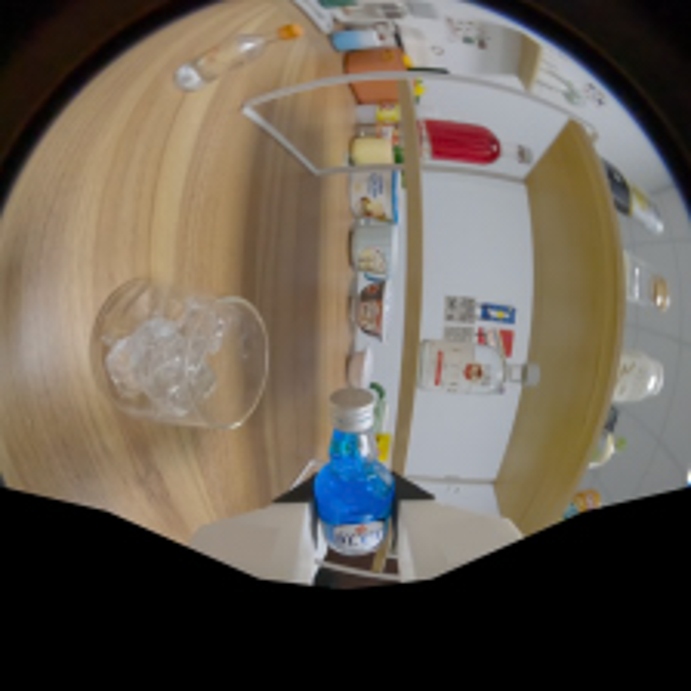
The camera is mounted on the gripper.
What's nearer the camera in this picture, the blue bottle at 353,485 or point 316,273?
the blue bottle at 353,485
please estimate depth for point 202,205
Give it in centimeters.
16.5 centimeters
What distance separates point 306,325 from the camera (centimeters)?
38.7 centimeters
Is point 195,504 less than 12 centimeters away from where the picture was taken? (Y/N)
N
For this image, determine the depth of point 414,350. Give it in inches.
6.4 inches
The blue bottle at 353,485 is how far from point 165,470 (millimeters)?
152 millimeters
